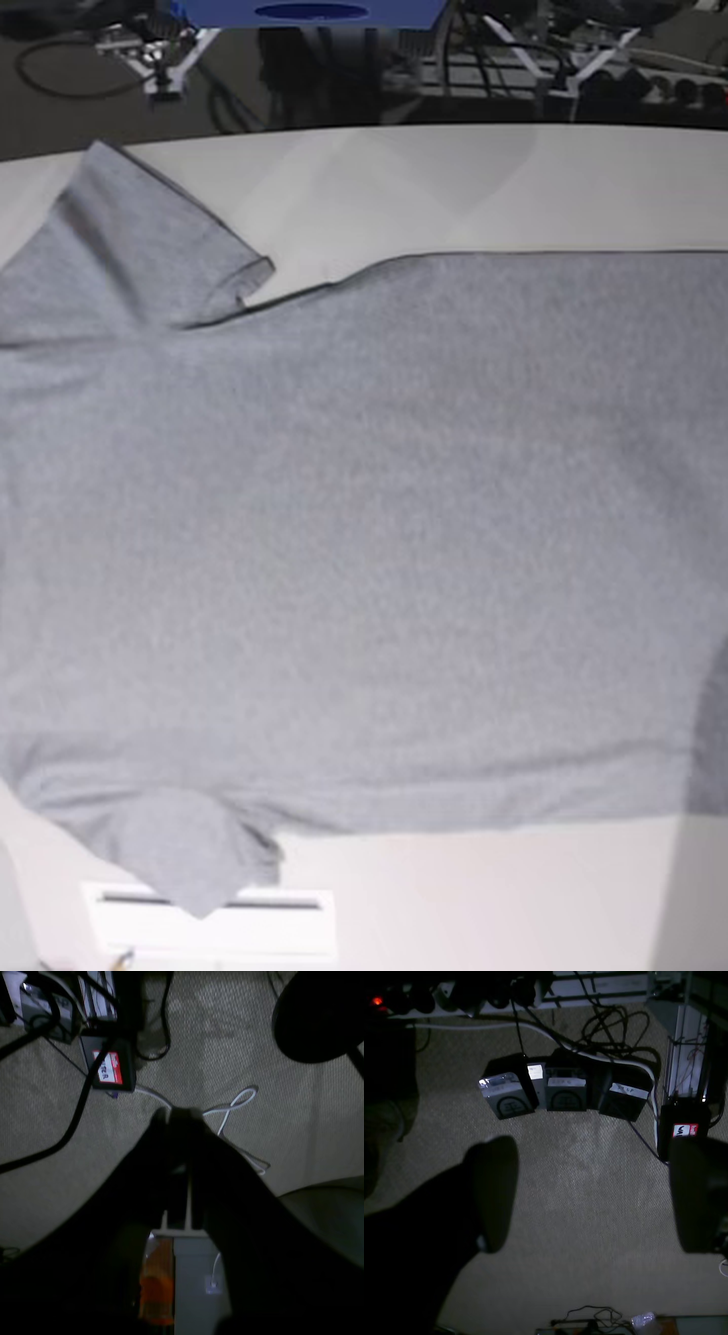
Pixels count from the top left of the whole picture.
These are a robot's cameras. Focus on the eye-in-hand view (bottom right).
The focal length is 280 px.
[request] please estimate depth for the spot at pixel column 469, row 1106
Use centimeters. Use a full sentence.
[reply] In camera coordinates, the spot at pixel column 469, row 1106 has a depth of 75.1cm.
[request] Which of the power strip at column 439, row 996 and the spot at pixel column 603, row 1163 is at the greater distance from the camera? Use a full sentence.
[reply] In terms of distance to the camera, between the power strip at column 439, row 996 and the spot at pixel column 603, row 1163 the larger belongs to the spot at pixel column 603, row 1163.
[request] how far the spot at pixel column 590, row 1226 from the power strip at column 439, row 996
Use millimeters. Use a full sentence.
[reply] distance from the spot at pixel column 590, row 1226 to the power strip at column 439, row 996 is roughly 820mm
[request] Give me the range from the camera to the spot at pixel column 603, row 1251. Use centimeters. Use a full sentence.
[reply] The spot at pixel column 603, row 1251 sits 108.8cm from the camera.
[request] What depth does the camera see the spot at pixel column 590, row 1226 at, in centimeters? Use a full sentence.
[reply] From the viewpoint of this photo, the spot at pixel column 590, row 1226 is 100.8cm away.
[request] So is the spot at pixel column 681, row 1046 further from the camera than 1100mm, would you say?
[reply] no
